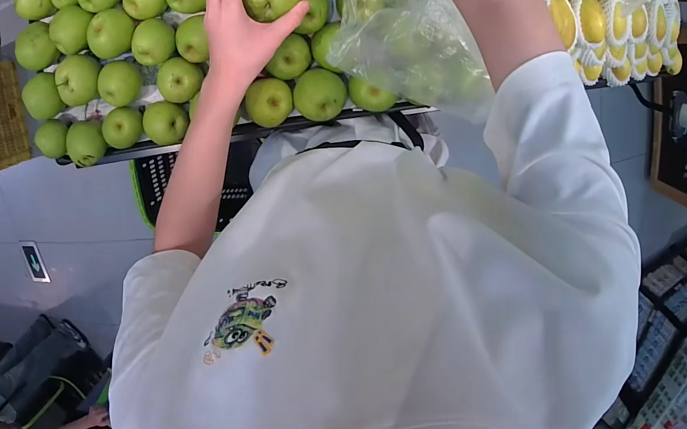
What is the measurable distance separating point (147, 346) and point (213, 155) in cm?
23.3

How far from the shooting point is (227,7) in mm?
311

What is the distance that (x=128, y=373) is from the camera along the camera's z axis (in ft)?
0.790

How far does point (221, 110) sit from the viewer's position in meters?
0.372

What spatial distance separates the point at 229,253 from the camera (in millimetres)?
329

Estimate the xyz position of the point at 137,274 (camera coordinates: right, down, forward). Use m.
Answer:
(-0.232, 0.078, 0.365)

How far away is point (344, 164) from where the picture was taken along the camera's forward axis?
428 millimetres

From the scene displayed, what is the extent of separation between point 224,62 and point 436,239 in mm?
279

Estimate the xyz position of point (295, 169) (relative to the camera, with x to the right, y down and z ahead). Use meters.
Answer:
(-0.058, -0.054, 0.429)

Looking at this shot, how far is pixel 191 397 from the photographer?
22.2cm

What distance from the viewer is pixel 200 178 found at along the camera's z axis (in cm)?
39.9

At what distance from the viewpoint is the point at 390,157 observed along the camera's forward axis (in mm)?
435

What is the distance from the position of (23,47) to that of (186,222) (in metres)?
0.431

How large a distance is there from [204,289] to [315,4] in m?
0.382

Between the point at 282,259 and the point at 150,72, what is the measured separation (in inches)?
16.46

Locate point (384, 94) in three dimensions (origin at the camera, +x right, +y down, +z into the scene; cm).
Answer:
(6.4, -16.9, 50.1)

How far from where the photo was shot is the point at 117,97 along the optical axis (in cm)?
44.5
